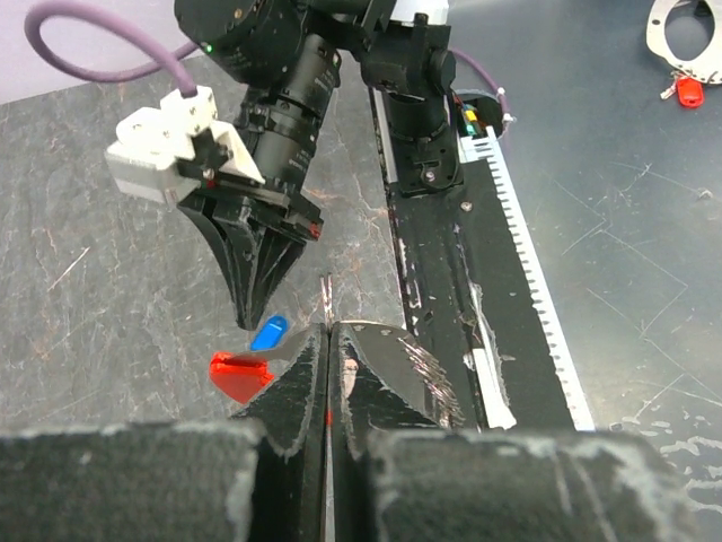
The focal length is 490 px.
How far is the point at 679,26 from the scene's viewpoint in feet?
1.986

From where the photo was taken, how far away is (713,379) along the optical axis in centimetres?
39.7

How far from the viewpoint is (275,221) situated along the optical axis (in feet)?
1.027

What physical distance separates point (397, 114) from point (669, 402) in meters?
0.370

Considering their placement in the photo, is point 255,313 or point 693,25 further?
point 693,25

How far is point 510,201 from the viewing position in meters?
0.516

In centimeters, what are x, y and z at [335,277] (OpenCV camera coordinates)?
(-2.7, 0.6, 50.3)

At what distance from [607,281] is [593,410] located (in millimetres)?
121

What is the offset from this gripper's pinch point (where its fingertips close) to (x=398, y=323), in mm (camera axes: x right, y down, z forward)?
(45, 31, 317)

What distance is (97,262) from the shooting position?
0.564 meters

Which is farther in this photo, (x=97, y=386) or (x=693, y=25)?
(x=693, y=25)

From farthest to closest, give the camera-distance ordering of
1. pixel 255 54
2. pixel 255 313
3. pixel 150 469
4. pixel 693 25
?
pixel 693 25 → pixel 255 313 → pixel 255 54 → pixel 150 469

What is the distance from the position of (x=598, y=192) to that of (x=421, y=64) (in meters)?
0.221

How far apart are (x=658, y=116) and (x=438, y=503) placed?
0.629 m

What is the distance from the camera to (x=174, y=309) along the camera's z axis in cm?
51.3

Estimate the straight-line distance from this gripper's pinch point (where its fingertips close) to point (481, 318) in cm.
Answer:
32.6

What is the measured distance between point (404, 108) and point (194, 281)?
29.5 cm

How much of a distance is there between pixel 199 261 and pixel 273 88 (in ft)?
0.940

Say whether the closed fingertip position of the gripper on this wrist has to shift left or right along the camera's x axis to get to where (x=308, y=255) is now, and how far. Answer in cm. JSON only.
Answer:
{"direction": "left", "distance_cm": 4.7}

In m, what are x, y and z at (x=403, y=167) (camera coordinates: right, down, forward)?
(0.047, -0.116, 0.554)

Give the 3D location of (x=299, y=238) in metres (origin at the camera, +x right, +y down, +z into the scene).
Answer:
(-0.045, -0.023, 0.353)

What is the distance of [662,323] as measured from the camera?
0.426 meters

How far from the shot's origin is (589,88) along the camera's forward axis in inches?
22.83

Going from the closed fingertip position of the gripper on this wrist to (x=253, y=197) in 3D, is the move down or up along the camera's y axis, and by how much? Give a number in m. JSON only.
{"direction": "up", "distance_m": 0.063}

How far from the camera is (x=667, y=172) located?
0.504m

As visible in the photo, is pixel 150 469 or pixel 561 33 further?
pixel 561 33

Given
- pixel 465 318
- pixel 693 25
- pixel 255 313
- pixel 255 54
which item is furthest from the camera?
pixel 693 25
